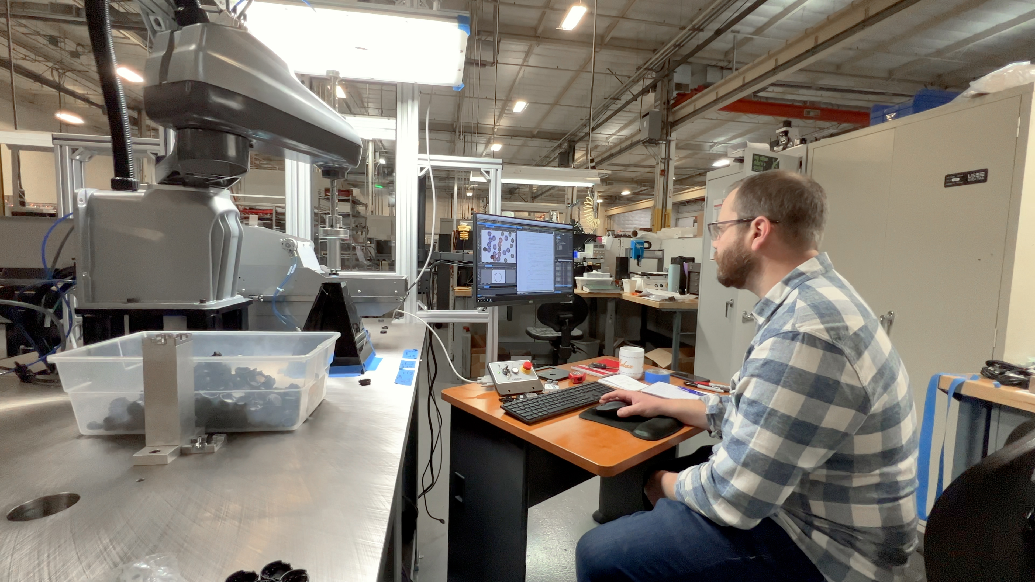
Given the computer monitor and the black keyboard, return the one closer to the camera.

Looking at the computer monitor and the black keyboard, what sits nearer the lens is the black keyboard.

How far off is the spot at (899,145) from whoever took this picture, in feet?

The spot at (899,145) has a depth from the camera of 8.7 ft.

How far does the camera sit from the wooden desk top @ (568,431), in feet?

In this image, the depth of the wooden desk top @ (568,431) is roughly 5.0 ft.

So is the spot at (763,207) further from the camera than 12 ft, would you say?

No

